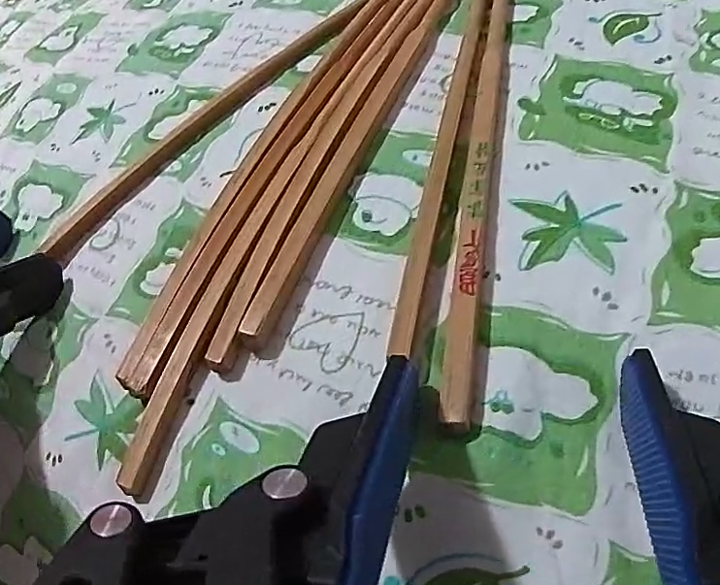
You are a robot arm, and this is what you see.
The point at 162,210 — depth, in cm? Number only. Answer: 18.4
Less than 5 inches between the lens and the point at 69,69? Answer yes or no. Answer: No
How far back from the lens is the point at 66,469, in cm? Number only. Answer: 14.0
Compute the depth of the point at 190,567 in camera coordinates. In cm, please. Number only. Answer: 7.6
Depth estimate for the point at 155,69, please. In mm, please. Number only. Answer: 234
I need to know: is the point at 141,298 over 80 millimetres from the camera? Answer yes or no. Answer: Yes
